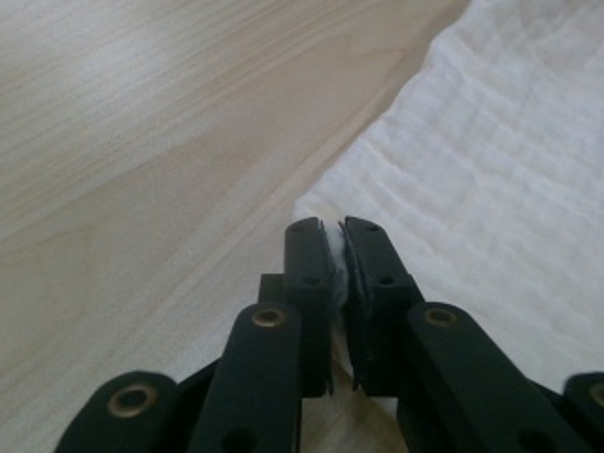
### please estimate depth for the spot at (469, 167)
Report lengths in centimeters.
12.5 cm

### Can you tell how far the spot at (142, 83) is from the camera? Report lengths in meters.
0.150 m

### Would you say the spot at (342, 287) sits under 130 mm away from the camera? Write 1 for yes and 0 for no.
1

